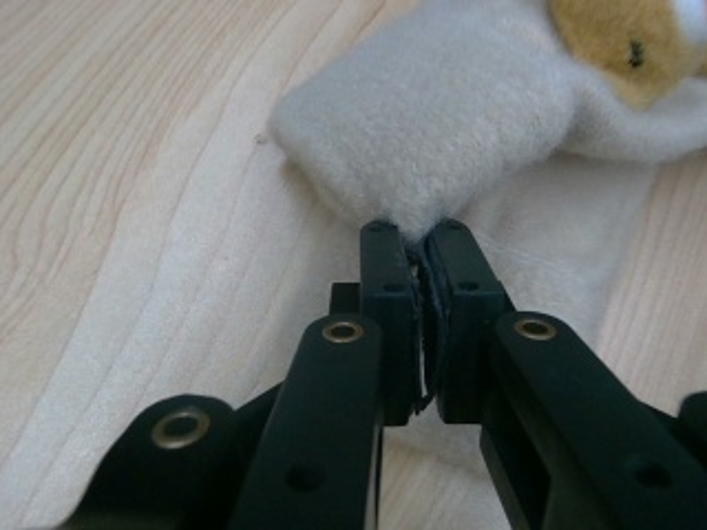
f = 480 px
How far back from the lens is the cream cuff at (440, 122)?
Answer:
Roughly 0.129 m.
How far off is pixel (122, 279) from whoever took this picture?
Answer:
Roughly 0.140 m.
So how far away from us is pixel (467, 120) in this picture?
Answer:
Its depth is about 0.128 m.
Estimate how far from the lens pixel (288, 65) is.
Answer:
0.166 m or so.
